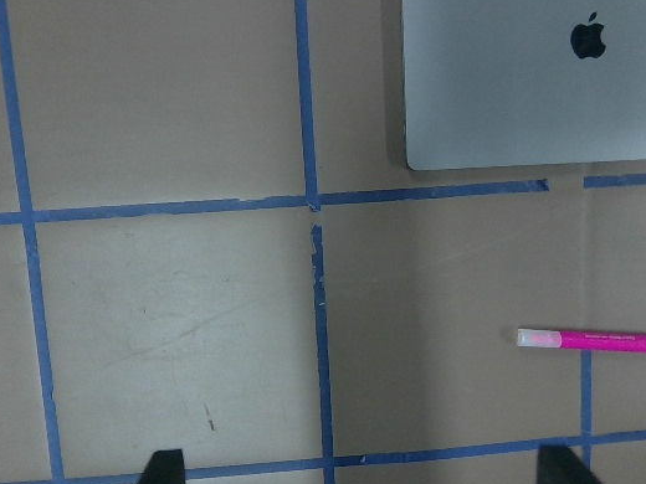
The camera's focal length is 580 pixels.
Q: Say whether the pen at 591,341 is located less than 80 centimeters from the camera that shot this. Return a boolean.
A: True
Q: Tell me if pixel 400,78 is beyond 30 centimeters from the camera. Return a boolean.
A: True
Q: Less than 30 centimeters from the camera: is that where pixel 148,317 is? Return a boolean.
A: False
